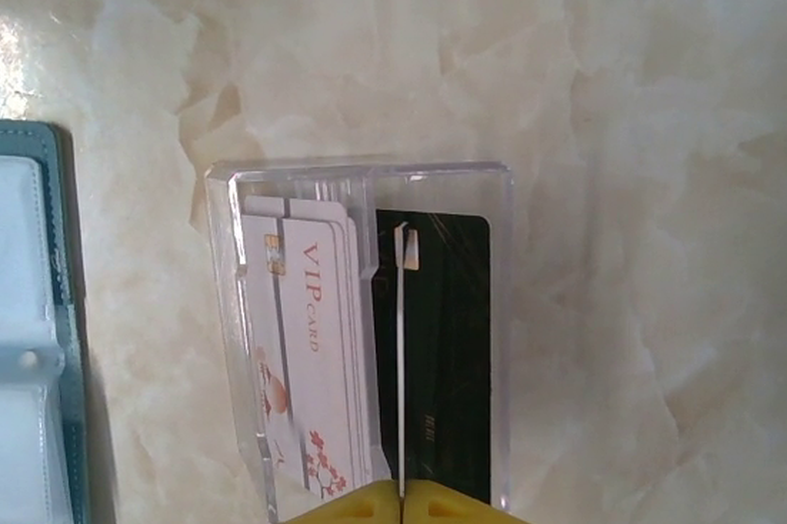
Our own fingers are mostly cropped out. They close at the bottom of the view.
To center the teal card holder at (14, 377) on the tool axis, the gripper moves 12.5 centimetres left and 2.9 centimetres down.
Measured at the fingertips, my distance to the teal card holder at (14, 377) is 15.2 centimetres.
